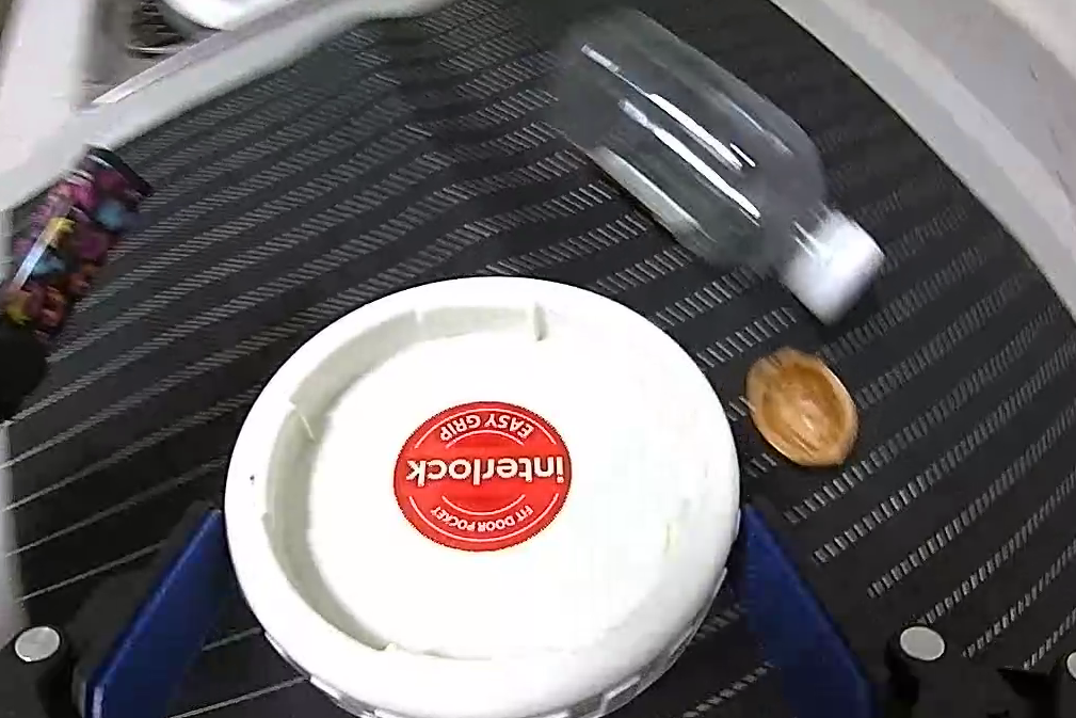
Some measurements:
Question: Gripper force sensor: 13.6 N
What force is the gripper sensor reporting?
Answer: 13.6 N

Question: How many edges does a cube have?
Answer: Twelve edges

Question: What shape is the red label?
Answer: Oval, nearly round

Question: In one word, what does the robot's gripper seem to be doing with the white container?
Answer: Grasping

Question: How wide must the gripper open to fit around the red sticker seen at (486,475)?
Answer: 3.2 cm

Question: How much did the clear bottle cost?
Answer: Can't tell from the photo

